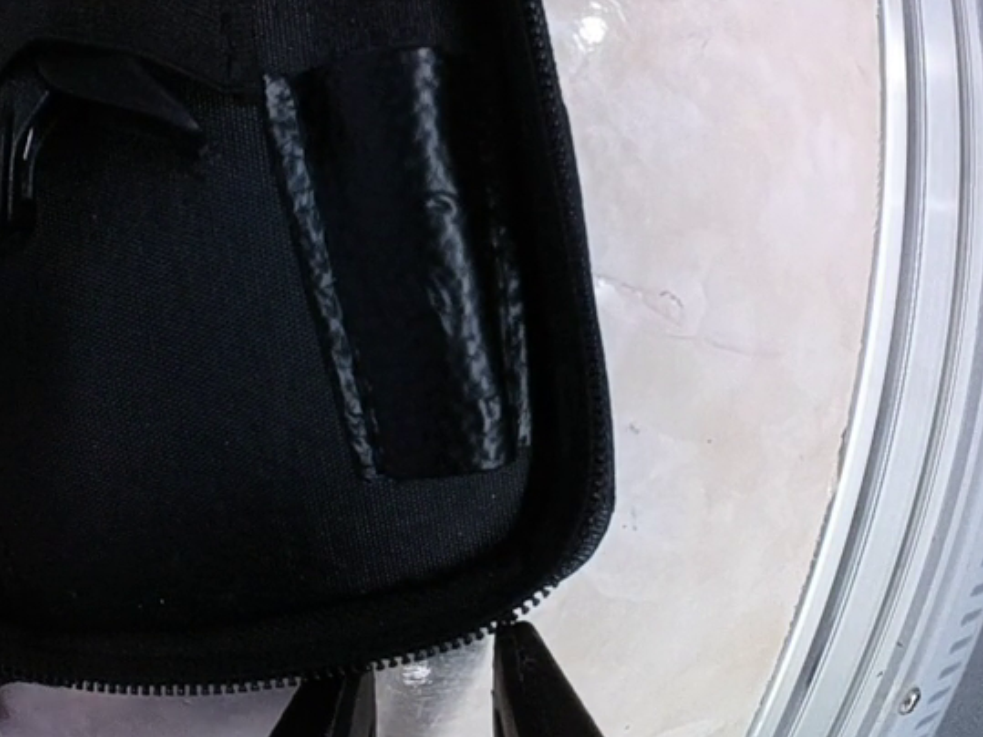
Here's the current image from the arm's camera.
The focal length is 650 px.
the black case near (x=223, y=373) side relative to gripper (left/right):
Left
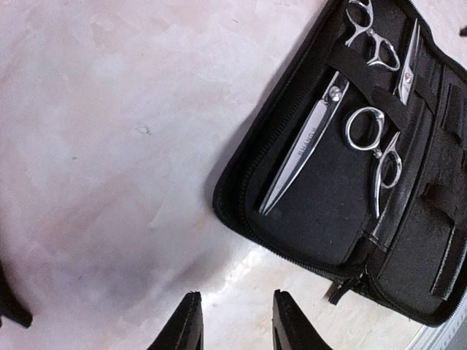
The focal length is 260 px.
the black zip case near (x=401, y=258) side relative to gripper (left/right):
Right
